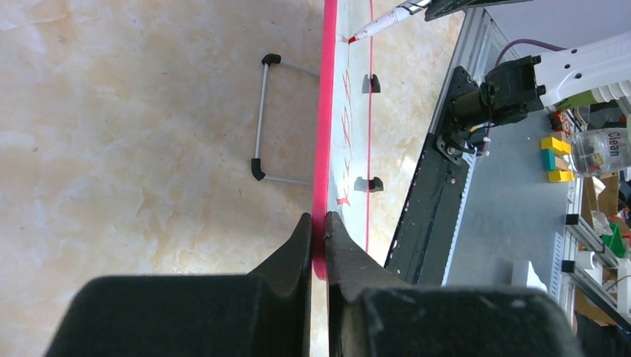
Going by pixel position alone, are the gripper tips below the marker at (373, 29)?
Yes
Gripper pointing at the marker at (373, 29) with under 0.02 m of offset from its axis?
No
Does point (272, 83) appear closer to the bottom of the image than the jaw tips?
No
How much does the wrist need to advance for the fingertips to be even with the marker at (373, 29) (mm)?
137
